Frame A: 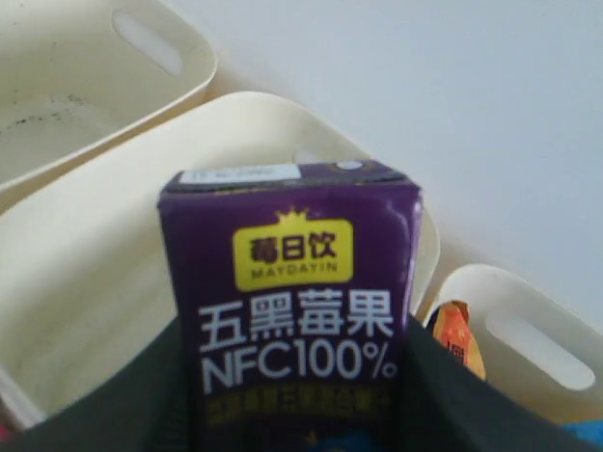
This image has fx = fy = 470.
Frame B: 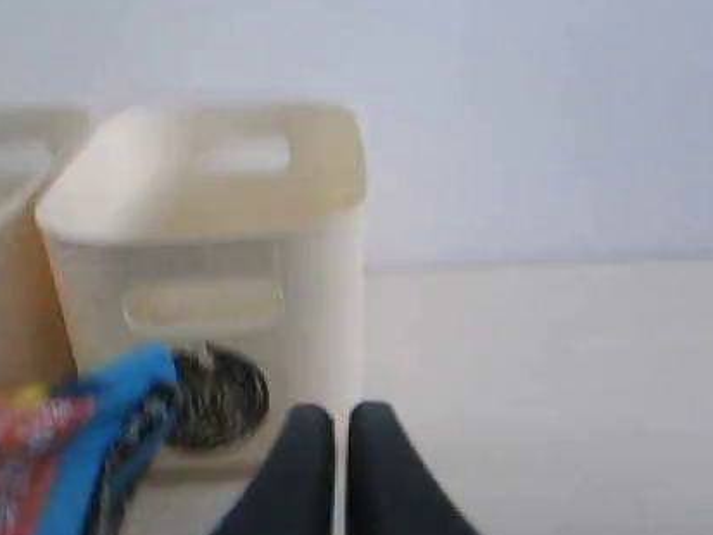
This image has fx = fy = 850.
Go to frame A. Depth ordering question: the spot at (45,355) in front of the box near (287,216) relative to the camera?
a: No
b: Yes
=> a
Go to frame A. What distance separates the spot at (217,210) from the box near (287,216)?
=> 1.1 centimetres.
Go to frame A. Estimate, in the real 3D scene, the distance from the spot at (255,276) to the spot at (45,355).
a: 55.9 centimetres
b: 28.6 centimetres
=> b
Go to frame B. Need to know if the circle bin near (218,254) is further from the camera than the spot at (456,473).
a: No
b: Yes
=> a
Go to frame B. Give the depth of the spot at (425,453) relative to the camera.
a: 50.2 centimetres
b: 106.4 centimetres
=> a
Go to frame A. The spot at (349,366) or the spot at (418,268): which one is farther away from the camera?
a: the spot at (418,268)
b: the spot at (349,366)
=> a
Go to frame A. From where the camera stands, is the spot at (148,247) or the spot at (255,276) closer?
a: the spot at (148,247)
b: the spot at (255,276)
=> b
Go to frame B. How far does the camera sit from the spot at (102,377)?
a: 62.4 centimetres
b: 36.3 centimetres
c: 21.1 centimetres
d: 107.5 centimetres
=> b
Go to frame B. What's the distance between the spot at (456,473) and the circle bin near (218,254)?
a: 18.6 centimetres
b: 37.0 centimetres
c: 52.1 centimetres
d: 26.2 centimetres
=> a
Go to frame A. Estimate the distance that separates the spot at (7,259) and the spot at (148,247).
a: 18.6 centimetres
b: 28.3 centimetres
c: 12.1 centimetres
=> c
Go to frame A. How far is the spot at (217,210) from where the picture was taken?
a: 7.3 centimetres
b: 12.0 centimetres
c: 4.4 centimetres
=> a
